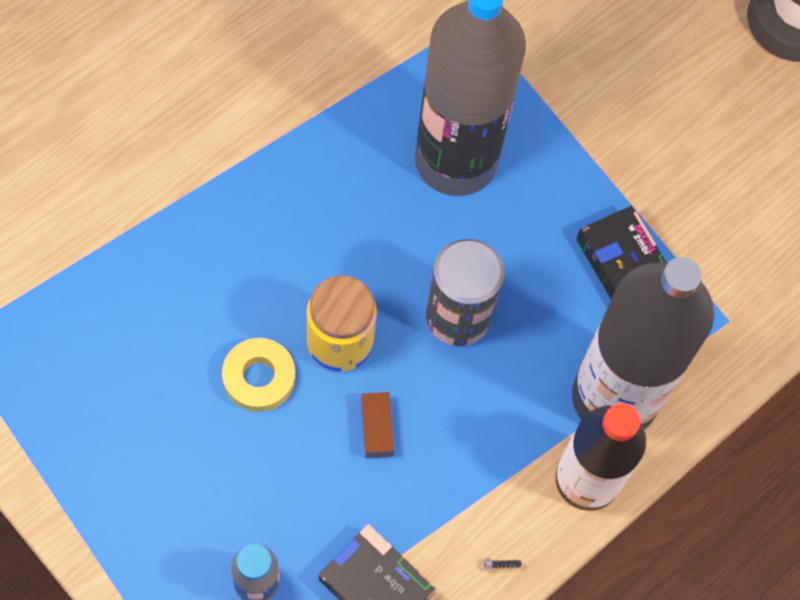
- Please tell me the depth of the bottle at (x=255, y=573) as seen from the camera. Give it in m.
- about 1.43 m
- The point at (x=368, y=253) — depth (m)?
- about 1.65 m
- Compute the depth of the jar at (x=341, y=323) in camera coordinates. Give it in m.
- about 1.51 m
- I'm checking: the point at (x=655, y=391) further than 3.1 m from the camera? (yes/no)
- no
- Tell me the distance from the viewpoint to the bolt at (x=501, y=564). Give it in m.
- about 1.52 m
- Checking: how far is the point at (x=229, y=462) from my camera right now (m)?
- about 1.56 m
- Is it the case that the point at (x=706, y=335) is closer to the camera than the point at (x=37, y=309)? (yes/no)
- yes
- How far does the camera sit from the point at (x=402, y=304) (m)?
- about 1.63 m
